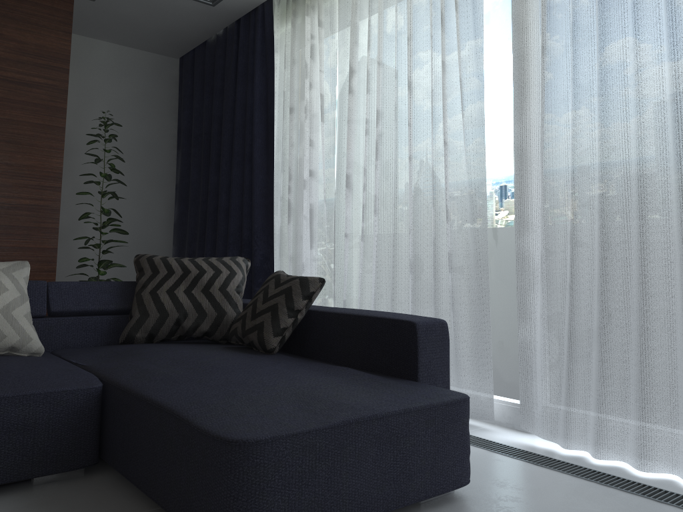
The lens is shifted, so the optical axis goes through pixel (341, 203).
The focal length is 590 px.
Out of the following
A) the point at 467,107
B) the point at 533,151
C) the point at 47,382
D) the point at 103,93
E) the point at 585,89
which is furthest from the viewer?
the point at 103,93

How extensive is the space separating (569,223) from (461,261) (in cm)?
59

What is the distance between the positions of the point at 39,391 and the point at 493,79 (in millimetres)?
2259

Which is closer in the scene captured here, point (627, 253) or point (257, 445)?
point (257, 445)

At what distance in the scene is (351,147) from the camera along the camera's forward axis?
3.37m

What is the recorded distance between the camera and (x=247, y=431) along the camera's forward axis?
1393mm

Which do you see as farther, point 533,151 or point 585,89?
point 533,151

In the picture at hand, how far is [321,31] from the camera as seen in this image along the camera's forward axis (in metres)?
3.74

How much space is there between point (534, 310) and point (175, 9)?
131 inches

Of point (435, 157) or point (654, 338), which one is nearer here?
point (654, 338)

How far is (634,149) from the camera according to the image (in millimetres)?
2101

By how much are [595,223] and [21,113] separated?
3.24 meters

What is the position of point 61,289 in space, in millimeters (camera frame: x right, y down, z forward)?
(-1313, 405, 2765)

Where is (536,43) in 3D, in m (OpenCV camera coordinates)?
(0.82, -0.68, 2.48)

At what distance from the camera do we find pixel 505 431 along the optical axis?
251 cm

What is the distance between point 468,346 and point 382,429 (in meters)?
1.20

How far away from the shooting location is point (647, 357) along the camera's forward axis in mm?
1994

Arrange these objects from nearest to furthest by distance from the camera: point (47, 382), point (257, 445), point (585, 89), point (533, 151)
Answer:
1. point (257, 445)
2. point (47, 382)
3. point (585, 89)
4. point (533, 151)

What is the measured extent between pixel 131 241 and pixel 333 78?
2.42 metres

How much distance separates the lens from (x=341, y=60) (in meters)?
3.58

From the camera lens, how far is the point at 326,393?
1.72 metres

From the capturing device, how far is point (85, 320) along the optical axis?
8.99 feet

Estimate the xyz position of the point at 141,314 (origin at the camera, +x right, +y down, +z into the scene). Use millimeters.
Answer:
(-940, 520, 2763)
